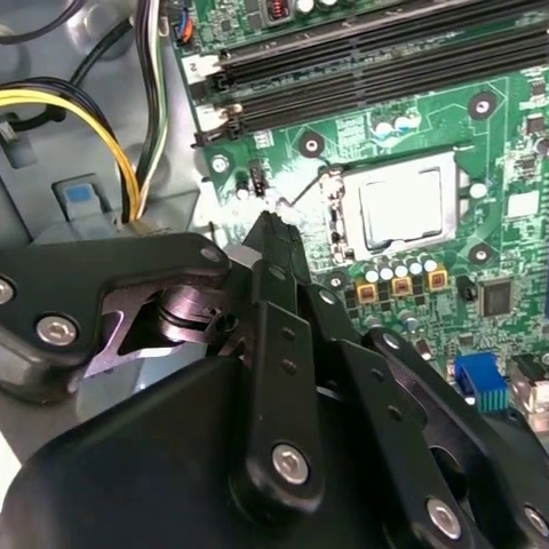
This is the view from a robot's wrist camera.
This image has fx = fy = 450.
0.04 m wide hole, the chip @ [496, 292] pass or not
Reply YES or NO.

YES

